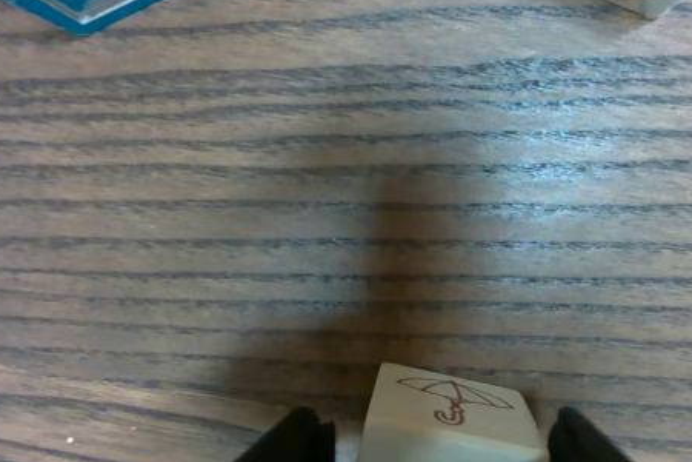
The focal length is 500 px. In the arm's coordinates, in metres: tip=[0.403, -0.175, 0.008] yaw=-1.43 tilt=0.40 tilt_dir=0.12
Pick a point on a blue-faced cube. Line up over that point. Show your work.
Blue-faced cube: pixel (80, 5)
Going straight down, the gripper lands at: (417, 437)
Offset right in the image: about -0.064 m
Offset up in the image: about 0.082 m
Image right, in the arm's axes = (cos(yaw), sin(yaw)) = (cos(-1.43), sin(-1.43)) = (0.140, -0.990)
Image up, in the arm's axes = (-sin(yaw), cos(yaw)) = (0.990, 0.140)
Move = offset right * image right + offset up * image up = -0.064 * (0.140, -0.990) + 0.082 * (0.990, 0.140) = (0.072, 0.075) m
Target = tip + move = (0.403, -0.175) + (0.072, 0.075) = (0.475, -0.100) m
Distance to move = sqrt(0.072^2 + 0.075^2) = 0.104 m
Lined up before the move (within 0.02 m)? 0.104 >= 0.02, so no
